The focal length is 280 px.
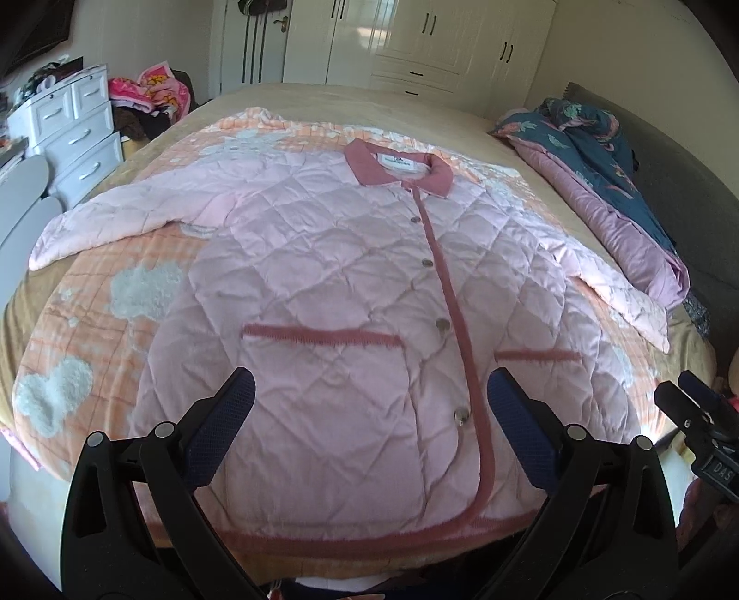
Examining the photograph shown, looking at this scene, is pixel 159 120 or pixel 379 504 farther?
pixel 159 120

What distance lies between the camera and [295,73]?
1.959 m

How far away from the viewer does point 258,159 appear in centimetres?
46.3

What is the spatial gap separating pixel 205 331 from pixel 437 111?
1.621 m

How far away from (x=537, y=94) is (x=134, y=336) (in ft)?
10.996

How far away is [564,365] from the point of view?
0.278 meters

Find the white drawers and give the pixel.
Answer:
[74,133]

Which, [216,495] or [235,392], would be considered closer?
[235,392]

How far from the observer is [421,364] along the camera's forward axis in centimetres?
25.2

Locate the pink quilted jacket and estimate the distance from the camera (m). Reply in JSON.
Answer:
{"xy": [351, 295], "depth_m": 0.297}

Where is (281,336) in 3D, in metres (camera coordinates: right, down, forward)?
(-0.078, 0.037, 0.241)

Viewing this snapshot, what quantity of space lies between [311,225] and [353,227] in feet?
0.192

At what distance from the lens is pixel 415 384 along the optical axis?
0.781ft

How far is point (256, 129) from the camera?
2.092ft

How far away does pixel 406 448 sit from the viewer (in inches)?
7.87

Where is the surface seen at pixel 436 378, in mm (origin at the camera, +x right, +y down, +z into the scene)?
(61, 76, 246)

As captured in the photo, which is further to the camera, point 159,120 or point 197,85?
point 197,85

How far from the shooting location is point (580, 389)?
255mm

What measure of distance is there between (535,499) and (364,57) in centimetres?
289.5
